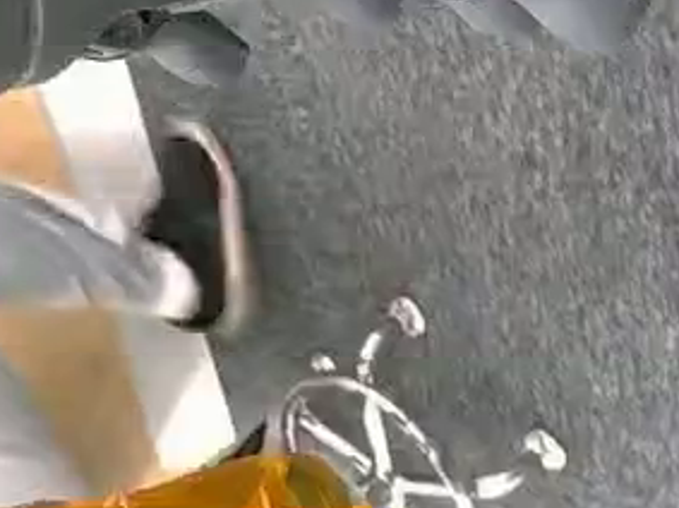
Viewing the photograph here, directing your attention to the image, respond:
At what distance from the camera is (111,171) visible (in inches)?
60.26

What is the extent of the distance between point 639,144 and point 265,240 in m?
0.65

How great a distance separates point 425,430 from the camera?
1.36 meters

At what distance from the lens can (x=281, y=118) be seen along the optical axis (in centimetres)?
127.8

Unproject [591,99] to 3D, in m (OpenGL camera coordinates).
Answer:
(0.227, 0.139, -0.924)

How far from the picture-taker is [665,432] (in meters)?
1.04

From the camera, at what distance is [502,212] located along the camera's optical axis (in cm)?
106.9

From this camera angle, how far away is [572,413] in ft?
3.72

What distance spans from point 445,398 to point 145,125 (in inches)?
23.99

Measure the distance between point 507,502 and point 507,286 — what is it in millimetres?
336

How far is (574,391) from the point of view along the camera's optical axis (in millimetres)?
1112

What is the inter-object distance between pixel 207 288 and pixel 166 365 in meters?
0.22

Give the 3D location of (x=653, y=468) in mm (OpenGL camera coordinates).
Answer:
(334, -229, -1078)

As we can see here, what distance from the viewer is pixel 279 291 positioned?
1.47 m

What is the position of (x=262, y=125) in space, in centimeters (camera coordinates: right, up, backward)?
(-9.7, 16.3, -132.0)

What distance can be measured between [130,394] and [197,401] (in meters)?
0.14

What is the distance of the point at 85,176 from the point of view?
1.52m

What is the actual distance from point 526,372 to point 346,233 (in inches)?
11.41
